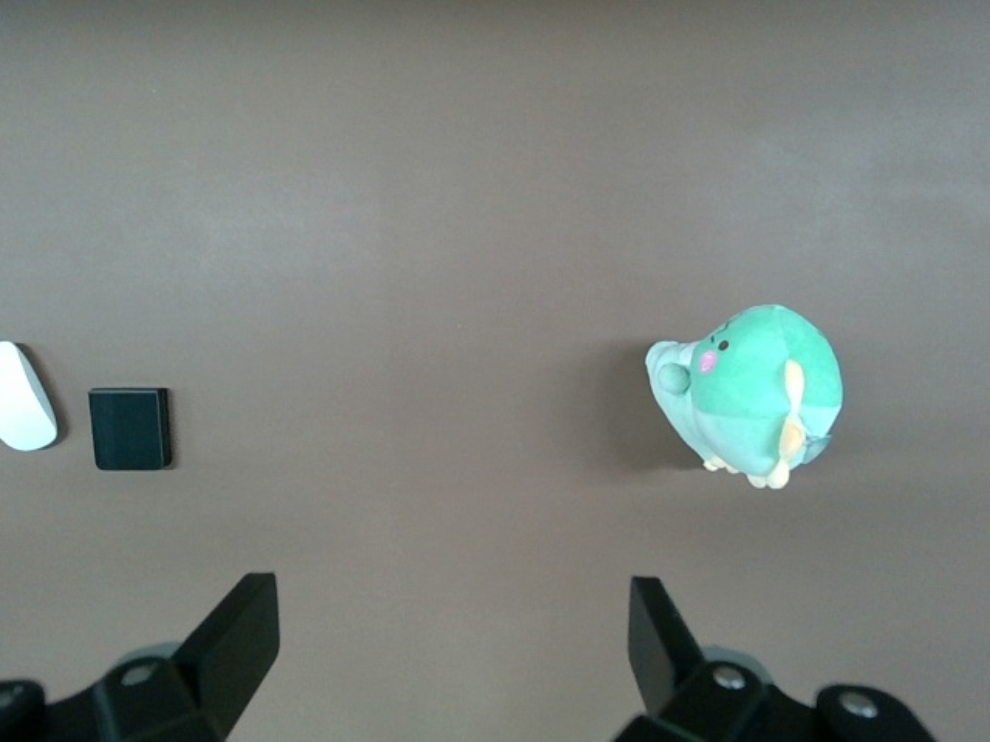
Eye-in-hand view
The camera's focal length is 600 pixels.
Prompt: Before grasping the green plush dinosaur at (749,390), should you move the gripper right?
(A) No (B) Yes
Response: (B)

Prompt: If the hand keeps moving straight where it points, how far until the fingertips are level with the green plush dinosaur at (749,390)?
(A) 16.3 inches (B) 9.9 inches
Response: (B)

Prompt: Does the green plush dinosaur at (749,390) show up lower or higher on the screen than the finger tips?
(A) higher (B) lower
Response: (A)

